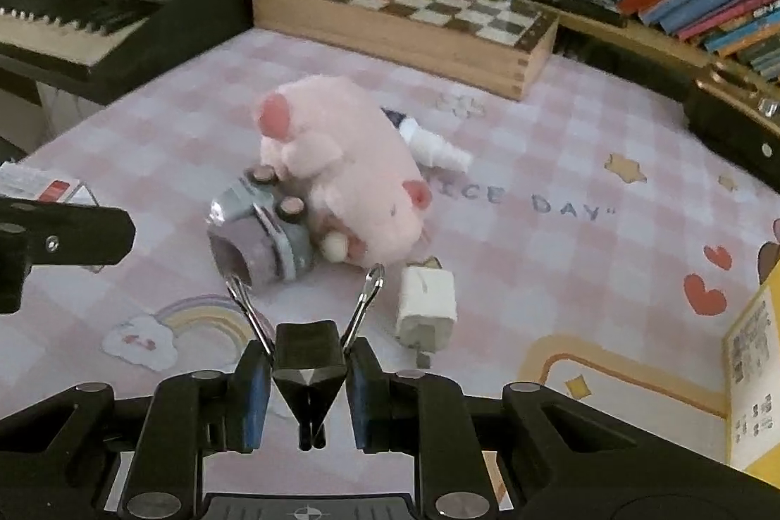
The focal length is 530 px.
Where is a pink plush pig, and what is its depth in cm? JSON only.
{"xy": [330, 140], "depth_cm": 25.3}
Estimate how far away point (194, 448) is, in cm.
6.8
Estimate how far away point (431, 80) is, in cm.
44.0
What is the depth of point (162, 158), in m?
0.356
